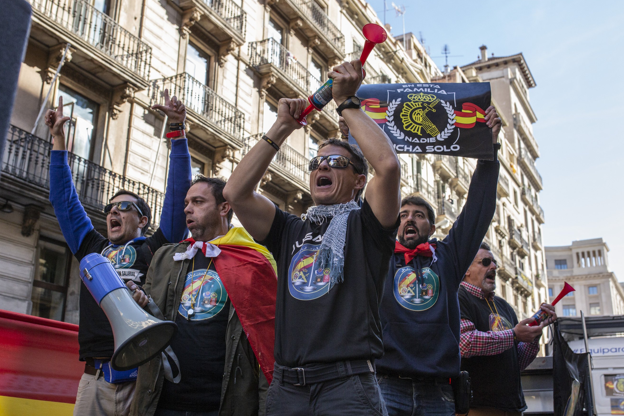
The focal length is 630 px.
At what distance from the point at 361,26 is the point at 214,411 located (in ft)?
88.8

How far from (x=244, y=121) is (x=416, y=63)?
50.9 feet

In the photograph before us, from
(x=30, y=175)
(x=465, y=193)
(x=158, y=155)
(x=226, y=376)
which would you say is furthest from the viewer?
(x=465, y=193)

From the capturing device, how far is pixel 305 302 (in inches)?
96.4

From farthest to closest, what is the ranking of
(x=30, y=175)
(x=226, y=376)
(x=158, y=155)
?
(x=158, y=155), (x=30, y=175), (x=226, y=376)

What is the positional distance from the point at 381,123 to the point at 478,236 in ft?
3.89

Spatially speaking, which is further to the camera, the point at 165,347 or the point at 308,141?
the point at 308,141

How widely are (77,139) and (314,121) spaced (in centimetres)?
1025

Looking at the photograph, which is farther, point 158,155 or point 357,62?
point 158,155

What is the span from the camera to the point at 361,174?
9.47ft

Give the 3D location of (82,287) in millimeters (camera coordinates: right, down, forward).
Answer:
(-1314, 453, 3633)

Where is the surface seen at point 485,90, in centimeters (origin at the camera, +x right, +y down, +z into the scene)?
(121, -82, 437)

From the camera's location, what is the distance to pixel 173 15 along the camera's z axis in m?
17.4

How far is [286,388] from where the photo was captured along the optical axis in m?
2.35

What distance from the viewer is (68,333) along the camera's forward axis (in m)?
4.12

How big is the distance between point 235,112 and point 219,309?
15.6 m

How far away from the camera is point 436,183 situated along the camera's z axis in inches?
1294

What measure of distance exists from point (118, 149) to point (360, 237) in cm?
1348

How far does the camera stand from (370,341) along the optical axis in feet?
7.61

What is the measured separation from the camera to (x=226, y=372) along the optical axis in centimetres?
316

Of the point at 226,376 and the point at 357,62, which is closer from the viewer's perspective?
the point at 357,62

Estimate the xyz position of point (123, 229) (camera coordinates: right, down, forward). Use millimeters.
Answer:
(-1236, 140, 4155)

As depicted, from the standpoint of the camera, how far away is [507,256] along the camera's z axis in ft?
135
